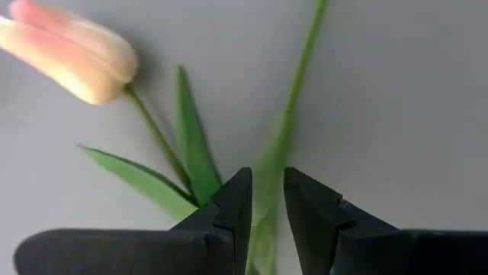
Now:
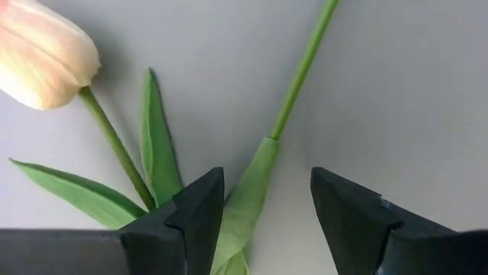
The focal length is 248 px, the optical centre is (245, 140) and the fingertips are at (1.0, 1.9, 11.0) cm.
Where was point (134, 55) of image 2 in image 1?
[165, 55]
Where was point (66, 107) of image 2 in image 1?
[114, 101]
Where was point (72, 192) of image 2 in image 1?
[127, 172]
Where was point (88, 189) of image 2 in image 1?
[140, 169]
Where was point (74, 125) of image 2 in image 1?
[121, 118]
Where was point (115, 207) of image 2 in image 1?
[160, 184]
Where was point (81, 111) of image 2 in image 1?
[126, 106]
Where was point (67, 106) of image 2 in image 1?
[114, 101]
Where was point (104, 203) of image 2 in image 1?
[152, 181]
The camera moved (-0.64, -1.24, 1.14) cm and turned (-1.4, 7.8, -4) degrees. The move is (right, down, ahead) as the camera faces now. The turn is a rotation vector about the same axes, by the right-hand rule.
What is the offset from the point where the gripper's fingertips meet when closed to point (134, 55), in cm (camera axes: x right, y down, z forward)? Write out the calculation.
Same point in image 1: (165, 55)
Lens distortion: small
Corrected for the turn = (165, 55) rotated by (1.4, -7.8, 4) degrees = (132, 36)
Parallax in y = 36 - 55 = -19 px
Pixels from centre = 36 - 140 = -104 px
Depth = (focal length * move down - pixels from centre * move ahead) / parallax = (248 * (-1.24) - (-104) * 1.14) / (-19) = (-307.52 - (-118.56)) / (-19) = -188.96 / (-19) = 9.9 cm
Right of the camera = (x - centre x) * depth / focal length = (134 - 245) * 9.9 / 248 = -4.4 cm
Down from the camera = (y - centre y) * depth / focal length = (55 - 140) * 9.9 / 248 = -3.4 cm
Offset = (right, down, depth) - fingertips = (-4.4, -3.4, 9.9) - (1.0, 1.9, 11.0) = (-5.4, -5.3, -1.1) cm
If I closed now, would that point be between the fingertips? no
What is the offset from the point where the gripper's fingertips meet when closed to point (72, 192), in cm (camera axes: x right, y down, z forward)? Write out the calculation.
Same point in image 1: (127, 172)
Lens distortion: small
Corrected for the turn = (127, 172) rotated by (1.4, -7.8, 4) degrees = (81, 158)
Parallax in y = 158 - 192 = -34 px
Pixels from centre = 158 - 140 = 18 px
Depth = (focal length * move down - pixels from centre * move ahead) / parallax = (248 * (-1.24) - 18 * 1.14) / (-34) = (-307.52 - 20.52) / (-34) = -328.04 / (-34) = 9.6 cm
Right of the camera = (x - centre x) * depth / focal length = (72 - 245) * 9.6 / 248 = -6.7 cm
Down from the camera = (y - centre y) * depth / focal length = (192 - 140) * 9.6 / 248 = 2.0 cm
Offset = (right, down, depth) - fingertips = (-6.7, 2.0, 9.6) - (1.0, 1.9, 11.0) = (-7.7, 0.1, -1.4) cm
If I closed now, would that point be between the fingertips? no
